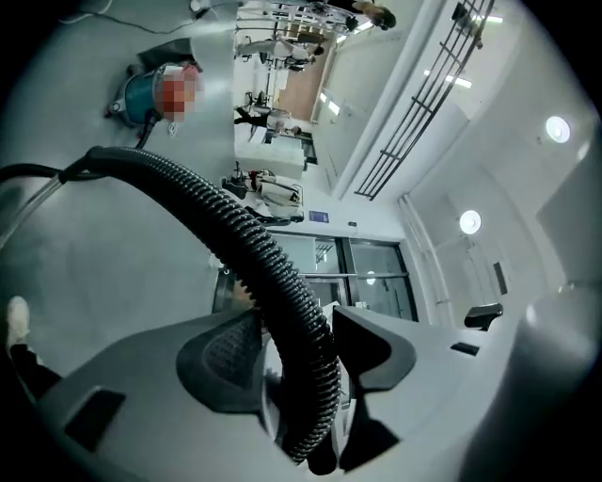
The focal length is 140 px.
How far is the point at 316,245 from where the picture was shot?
3.284 meters

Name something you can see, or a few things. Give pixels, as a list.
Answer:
- smooth cuff [93, 162]

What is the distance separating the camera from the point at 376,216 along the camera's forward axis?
3570mm

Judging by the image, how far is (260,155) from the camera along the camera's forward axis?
3.172 metres

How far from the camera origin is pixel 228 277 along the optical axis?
2477 millimetres

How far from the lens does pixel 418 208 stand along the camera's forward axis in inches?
136.81

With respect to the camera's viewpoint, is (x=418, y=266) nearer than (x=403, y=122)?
No

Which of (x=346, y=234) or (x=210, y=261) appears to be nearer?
(x=210, y=261)

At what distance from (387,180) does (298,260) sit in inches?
117.76

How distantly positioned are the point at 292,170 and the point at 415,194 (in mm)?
3626

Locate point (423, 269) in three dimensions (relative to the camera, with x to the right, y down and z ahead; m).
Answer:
(3.235, 0.804, 2.983)

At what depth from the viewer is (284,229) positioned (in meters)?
3.072

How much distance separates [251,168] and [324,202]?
6.639 ft

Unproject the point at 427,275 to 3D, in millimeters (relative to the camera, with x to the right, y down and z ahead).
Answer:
(3267, 932, 2864)

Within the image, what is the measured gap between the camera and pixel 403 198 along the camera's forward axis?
12.256 feet

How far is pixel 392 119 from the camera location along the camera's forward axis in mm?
1758

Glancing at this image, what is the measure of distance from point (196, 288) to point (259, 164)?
298.1 centimetres
